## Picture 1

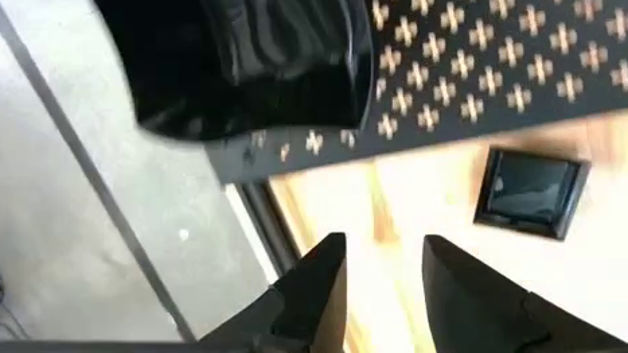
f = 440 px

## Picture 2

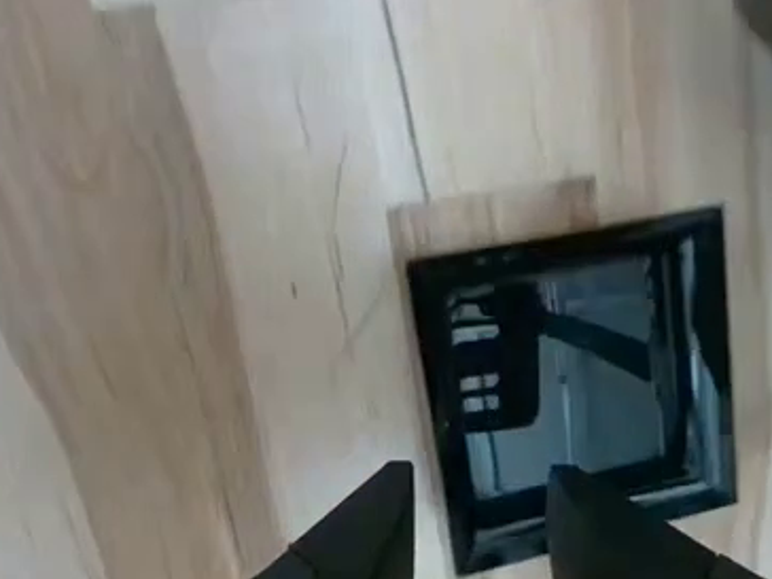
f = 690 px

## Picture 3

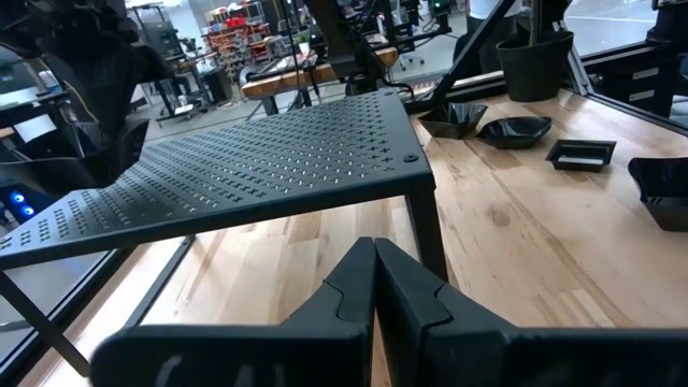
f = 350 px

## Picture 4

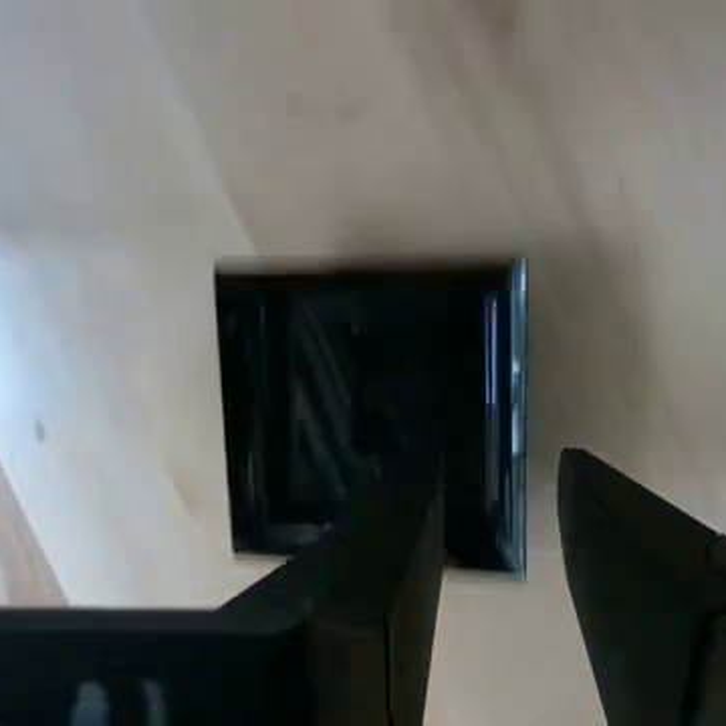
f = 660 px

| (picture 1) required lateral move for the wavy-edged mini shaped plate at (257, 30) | Left |
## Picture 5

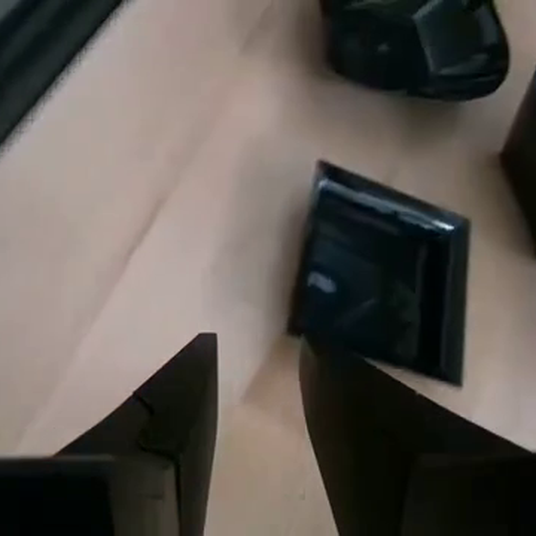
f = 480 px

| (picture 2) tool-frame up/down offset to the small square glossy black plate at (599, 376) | 5 mm up |
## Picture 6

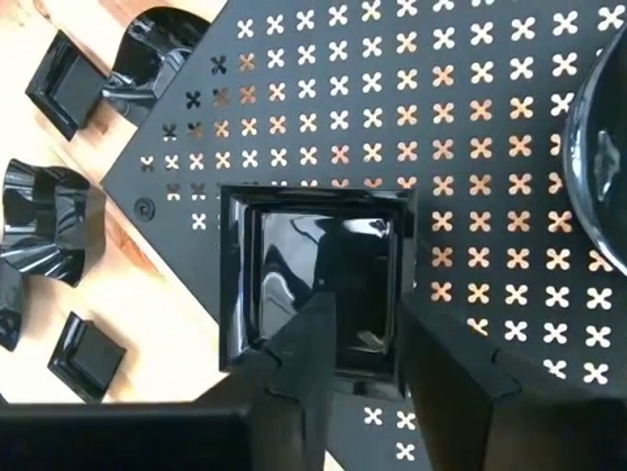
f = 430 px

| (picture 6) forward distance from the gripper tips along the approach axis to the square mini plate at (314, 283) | 35 mm |
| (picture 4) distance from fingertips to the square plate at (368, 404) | 41 mm |
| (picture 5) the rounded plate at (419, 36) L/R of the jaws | Right |
